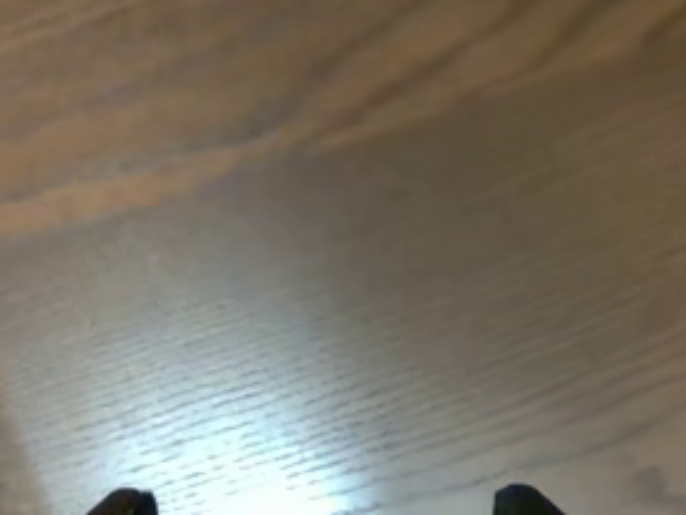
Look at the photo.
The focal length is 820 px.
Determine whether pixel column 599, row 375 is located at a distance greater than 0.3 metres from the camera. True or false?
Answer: true
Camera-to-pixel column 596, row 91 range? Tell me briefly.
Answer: It's about 0.335 metres away.
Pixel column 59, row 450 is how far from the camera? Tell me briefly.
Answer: Somewhere near 0.359 metres.
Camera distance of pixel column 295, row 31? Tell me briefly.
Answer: Approximately 0.326 metres.
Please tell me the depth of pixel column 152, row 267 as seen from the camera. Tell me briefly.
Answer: Around 0.343 metres.
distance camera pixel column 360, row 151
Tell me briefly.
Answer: 0.337 metres or so.
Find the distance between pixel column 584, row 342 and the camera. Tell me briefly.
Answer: Pixel column 584, row 342 sits about 0.358 metres away.
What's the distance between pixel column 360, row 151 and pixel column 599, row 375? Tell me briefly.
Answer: It comes to 0.144 metres.
